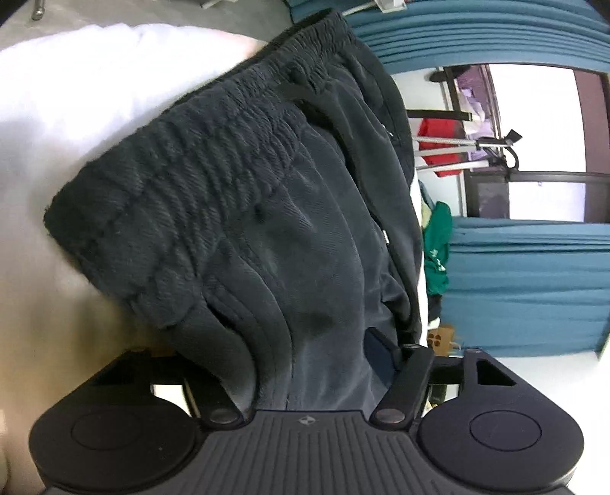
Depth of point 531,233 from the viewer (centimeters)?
161.8 cm
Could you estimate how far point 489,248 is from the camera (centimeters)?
187.3 cm
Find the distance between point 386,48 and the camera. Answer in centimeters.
142.9 cm
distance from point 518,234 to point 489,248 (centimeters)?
27.1 cm
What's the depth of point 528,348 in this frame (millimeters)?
2115 mm
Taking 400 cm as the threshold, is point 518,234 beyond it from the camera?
no
